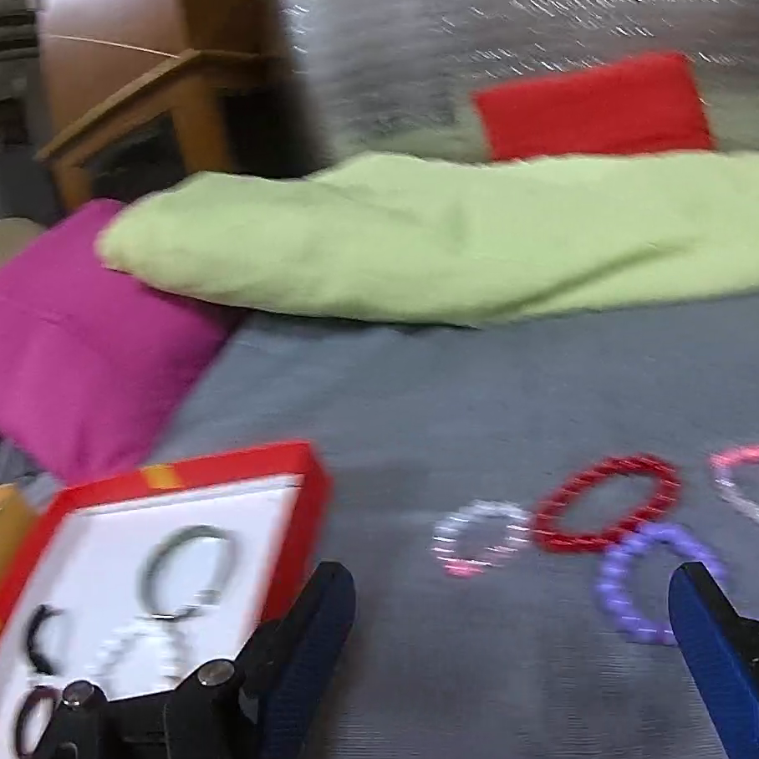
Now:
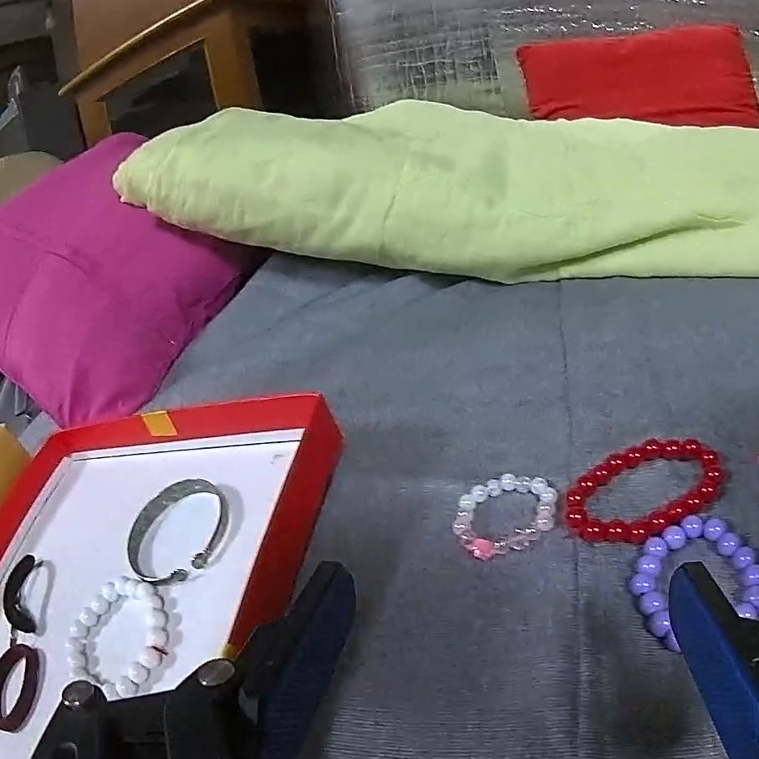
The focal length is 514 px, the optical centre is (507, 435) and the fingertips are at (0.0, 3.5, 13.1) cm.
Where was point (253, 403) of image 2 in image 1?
[246, 453]
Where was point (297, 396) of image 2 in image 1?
[287, 444]
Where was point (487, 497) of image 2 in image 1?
[462, 522]
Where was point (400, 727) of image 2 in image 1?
[398, 731]
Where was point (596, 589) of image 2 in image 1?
[568, 596]
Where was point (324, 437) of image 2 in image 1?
[314, 480]
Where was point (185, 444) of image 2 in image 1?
[185, 494]
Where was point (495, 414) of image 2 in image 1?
[469, 448]
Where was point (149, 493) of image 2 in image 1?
[154, 540]
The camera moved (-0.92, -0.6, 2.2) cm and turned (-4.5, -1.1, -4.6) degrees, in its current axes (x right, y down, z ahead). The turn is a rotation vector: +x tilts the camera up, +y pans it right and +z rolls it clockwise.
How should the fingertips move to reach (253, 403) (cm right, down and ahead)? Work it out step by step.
Same point in image 1: (246, 453)
Lens distortion: too large to triangulate
Depth: about 23.7 cm
Right of the camera: about -12.8 cm
Down from the camera: about -1.6 cm
Offset = (right, down, depth) - fingertips = (-12.8, -1.6, 23.7) - (0.0, 3.5, 13.1) = (-12.8, -5.1, 10.6) cm
Would the fingertips close on that exact spot? no
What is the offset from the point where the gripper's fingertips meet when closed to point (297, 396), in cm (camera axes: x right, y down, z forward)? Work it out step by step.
Same point in image 1: (287, 444)
Lens distortion: too large to triangulate
Depth: about 23.2 cm
Right of the camera: about -10.1 cm
Down from the camera: about -1.9 cm
Offset = (right, down, depth) - fingertips = (-10.1, -1.9, 23.2) - (0.0, 3.5, 13.1) = (-10.1, -5.4, 10.1) cm
Would the fingertips close on that exact spot? no
